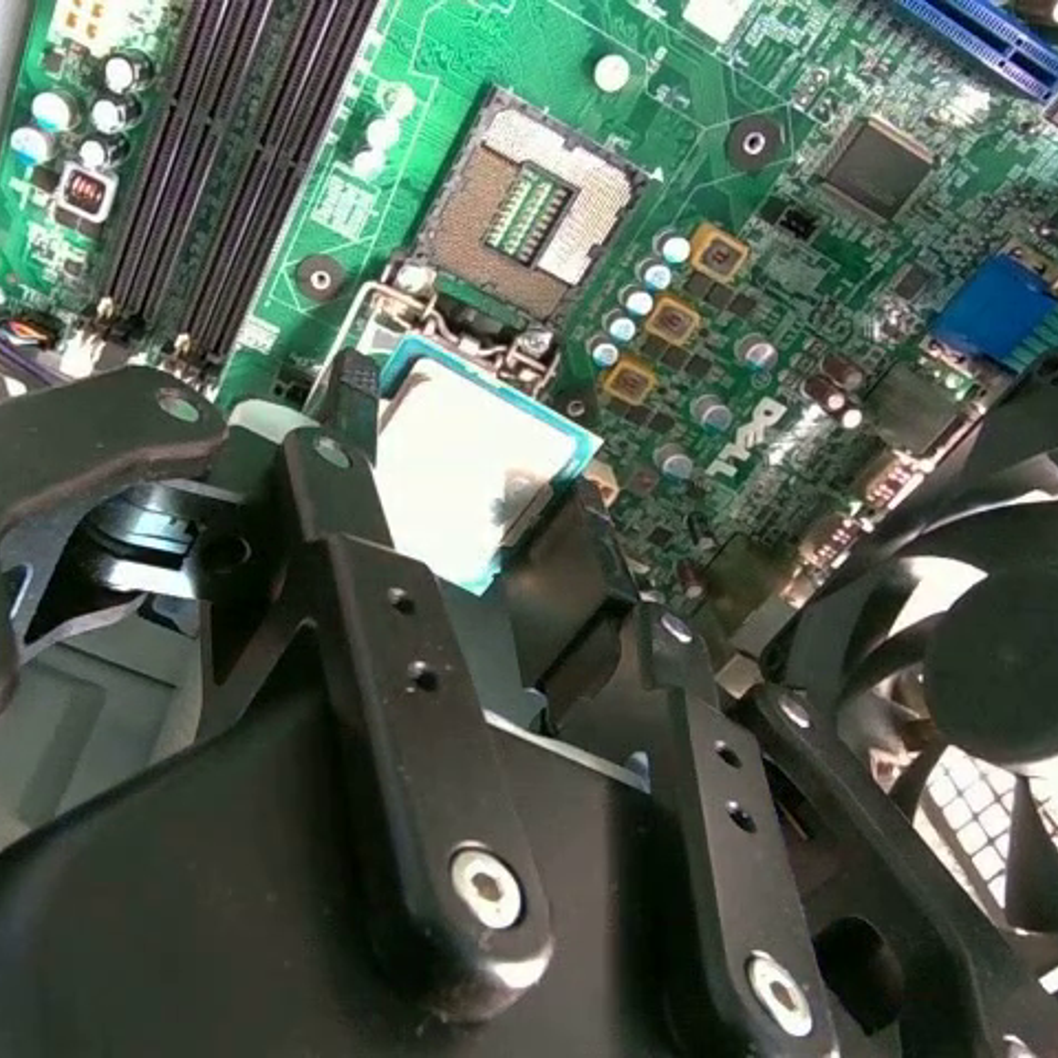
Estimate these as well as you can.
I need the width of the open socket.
Approx. 4.1 centimetres
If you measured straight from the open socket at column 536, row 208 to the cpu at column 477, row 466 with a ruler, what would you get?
Approx. 9.0 centimetres
